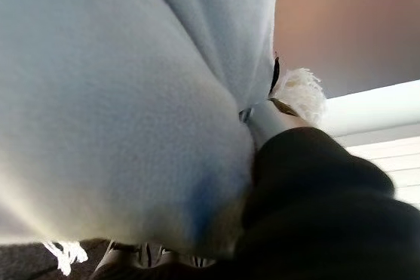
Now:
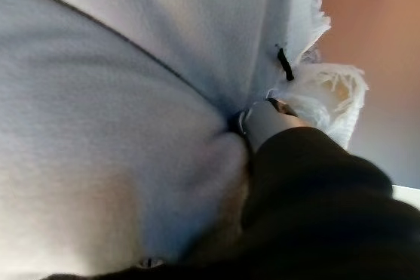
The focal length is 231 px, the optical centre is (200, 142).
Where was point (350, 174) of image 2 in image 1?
on the gripper
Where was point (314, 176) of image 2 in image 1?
on the gripper
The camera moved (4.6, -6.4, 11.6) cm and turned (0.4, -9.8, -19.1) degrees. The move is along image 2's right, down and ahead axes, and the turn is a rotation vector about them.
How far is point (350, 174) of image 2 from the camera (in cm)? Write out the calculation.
Match in image 1: it moves with the camera, so can't triangulate
Depth by eye ≈ 5.3 cm
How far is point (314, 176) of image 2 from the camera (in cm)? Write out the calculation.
Match in image 1: it moves with the camera, so can't triangulate
Depth by eye ≈ 5.5 cm
